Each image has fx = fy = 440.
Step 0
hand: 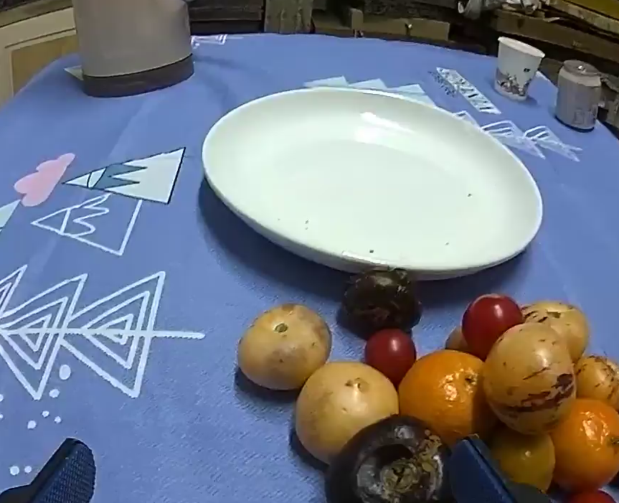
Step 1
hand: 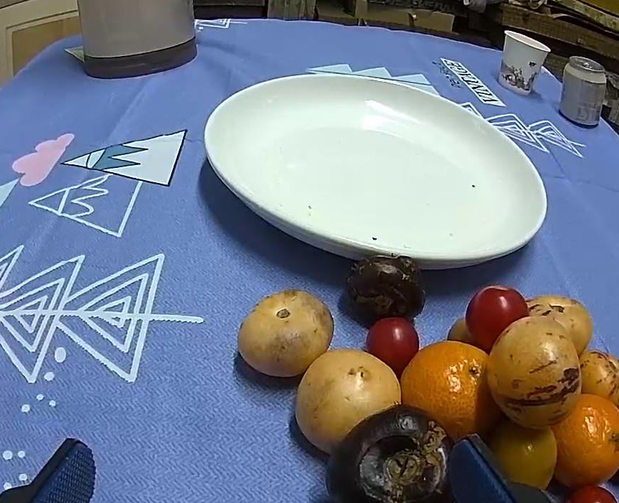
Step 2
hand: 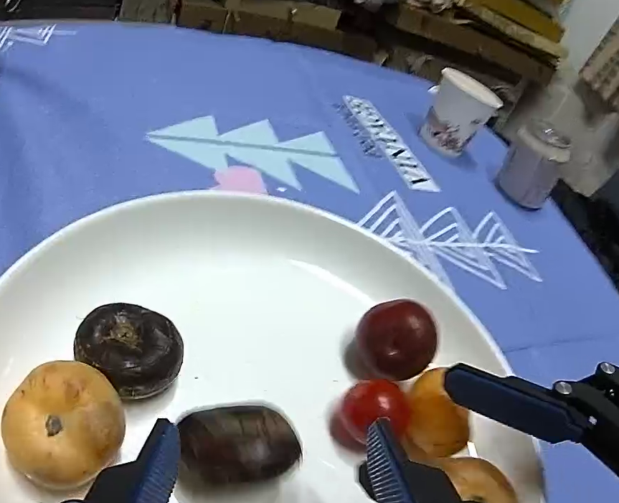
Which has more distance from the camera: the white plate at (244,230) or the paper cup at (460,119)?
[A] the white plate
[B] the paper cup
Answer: B
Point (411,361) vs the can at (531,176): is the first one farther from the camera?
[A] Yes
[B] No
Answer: B
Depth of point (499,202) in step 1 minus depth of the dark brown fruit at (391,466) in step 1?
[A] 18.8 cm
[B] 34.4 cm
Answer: A
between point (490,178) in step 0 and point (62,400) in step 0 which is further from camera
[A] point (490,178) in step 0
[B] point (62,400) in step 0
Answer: A
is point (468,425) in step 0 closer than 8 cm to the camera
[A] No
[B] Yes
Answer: A
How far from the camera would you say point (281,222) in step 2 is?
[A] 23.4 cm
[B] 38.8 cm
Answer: A
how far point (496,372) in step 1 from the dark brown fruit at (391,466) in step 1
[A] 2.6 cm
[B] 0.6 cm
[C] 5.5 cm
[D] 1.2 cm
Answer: C
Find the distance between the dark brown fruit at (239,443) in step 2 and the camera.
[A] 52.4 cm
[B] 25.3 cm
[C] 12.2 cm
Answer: C
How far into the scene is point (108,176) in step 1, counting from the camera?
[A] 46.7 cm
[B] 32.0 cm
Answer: B
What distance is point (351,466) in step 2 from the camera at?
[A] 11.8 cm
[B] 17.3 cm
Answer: B
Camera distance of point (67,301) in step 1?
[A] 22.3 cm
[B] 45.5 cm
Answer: A
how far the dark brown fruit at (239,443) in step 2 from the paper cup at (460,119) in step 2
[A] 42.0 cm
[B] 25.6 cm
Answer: A
